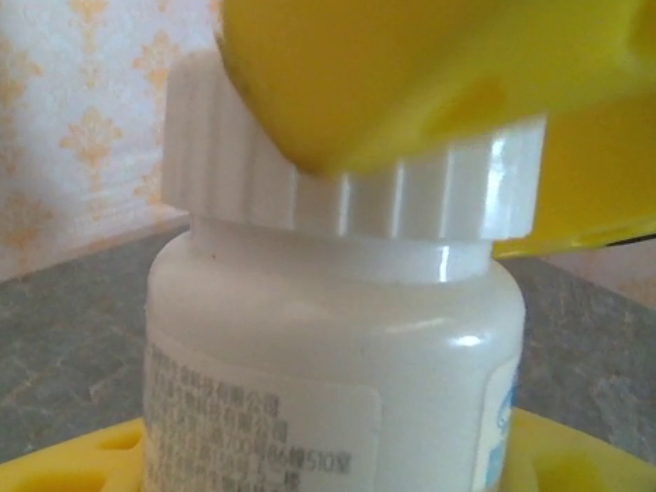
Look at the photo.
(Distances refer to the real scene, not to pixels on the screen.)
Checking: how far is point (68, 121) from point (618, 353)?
about 51.1 centimetres
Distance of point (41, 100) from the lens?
about 42.3 centimetres
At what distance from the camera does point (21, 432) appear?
about 31.5 centimetres
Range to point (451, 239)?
about 5.3 centimetres
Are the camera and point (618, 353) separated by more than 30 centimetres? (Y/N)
Y
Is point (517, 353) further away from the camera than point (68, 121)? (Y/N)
N
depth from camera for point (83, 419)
about 33.1 centimetres
